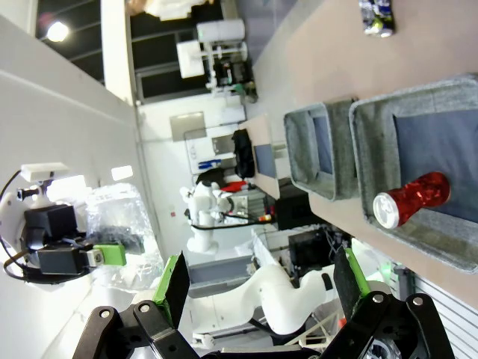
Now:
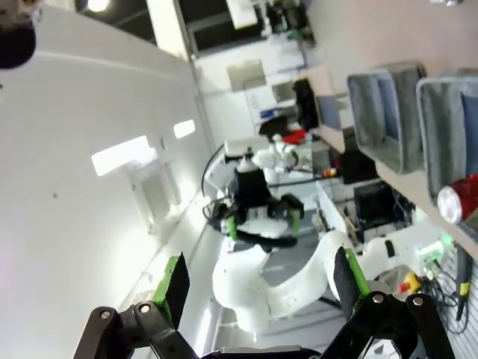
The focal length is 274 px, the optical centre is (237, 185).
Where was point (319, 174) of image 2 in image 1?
[254, 220]
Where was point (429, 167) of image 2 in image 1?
[363, 187]
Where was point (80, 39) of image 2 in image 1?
[35, 65]
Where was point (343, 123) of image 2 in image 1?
[279, 173]
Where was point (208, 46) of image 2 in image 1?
[153, 94]
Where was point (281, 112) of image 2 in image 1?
[219, 164]
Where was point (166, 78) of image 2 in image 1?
[109, 120]
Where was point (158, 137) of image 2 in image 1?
[96, 178]
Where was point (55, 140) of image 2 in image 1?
out of view
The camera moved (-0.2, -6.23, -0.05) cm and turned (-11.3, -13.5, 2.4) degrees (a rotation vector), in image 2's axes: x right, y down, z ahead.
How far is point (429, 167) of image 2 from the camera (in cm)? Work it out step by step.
Same point in image 1: (363, 187)
Lens distortion: too large to triangulate
Depth by eye ≈ 39.0 cm
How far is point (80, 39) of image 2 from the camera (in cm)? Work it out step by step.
Same point in image 1: (35, 65)
Lens distortion: too large to triangulate
Depth by eye ≈ 198.3 cm
